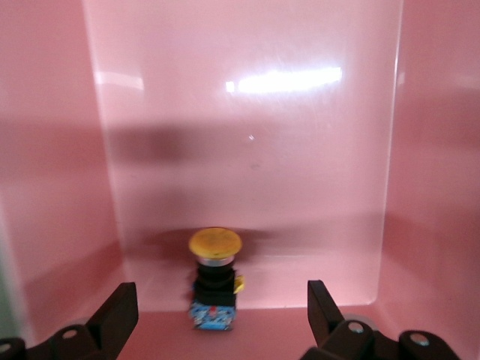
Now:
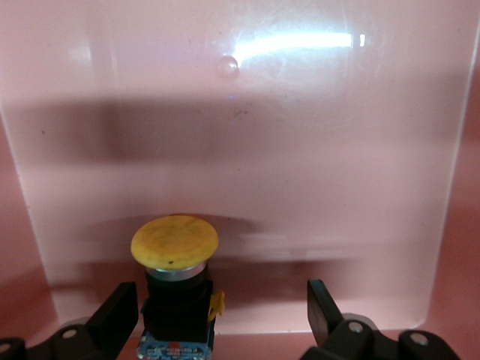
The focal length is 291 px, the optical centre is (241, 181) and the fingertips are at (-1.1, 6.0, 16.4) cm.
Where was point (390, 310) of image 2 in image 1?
[351, 292]
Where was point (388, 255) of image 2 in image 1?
[347, 253]
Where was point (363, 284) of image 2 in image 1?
[332, 273]
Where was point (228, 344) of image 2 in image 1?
[245, 314]
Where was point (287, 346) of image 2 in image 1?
[284, 317]
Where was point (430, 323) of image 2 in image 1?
[379, 300]
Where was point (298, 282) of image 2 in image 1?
[291, 272]
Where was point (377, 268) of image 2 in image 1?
[341, 262]
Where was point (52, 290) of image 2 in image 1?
[125, 255]
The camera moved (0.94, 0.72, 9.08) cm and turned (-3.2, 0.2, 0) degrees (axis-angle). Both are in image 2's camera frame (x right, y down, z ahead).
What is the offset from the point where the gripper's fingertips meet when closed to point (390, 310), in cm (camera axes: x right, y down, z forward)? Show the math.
Same point in image 1: (351, 292)
Lens distortion: small
With the camera's turn undone = (351, 292) rotated by (3.2, -0.2, 0) degrees = (348, 274)
Parallax in x = 348 - 390 = -42 px
Pixels from centre = 348 - 241 = 107 px
Depth = (focal length × move right - pixels from centre × move ahead) / parallax = (291 × 0.94 - 107 × 9.08) / (-42) = (273.54 - 971.56) / (-42) = -698.02 / (-42) = 16.6 cm
Right of the camera ≈ 8.6 cm
Down from the camera ≈ 7.5 cm
Offset = (right, down, depth) - fingertips = (8.6, 7.5, 16.6) - (-1.1, 6.0, 16.4) = (9.7, 1.5, 0.2) cm
Would the fingertips close on that exact spot? no
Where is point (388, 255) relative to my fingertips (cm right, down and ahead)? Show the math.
Same point in image 1: (347, 253)
Lens distortion: small
With the camera's turn undone = (347, 253) rotated by (3.2, -0.2, 0) degrees = (345, 236)
Parallax in x = 345 - 388 = -43 px
Pixels from centre = 345 - 241 = 104 px
Depth = (focal length × move right - pixels from centre × move ahead) / parallax = (291 × 0.94 - 104 × 9.08) / (-43) = (273.54 - 944.32) / (-43) = -670.78 / (-43) = 15.6 cm
Right of the camera = (x - centre x) × depth / focal length = (388 - 241) × 15.6 / 291 = 7.9 cm
Down from the camera = (y - centre y) × depth / focal length = (255 - 181) × 15.6 / 291 = 4.0 cm
Offset = (right, down, depth) - fingertips = (7.9, 4.0, 15.6) - (-1.1, 6.0, 16.4) = (9.0, -2.0, -0.8) cm
Would the fingertips close on that exact spot? no
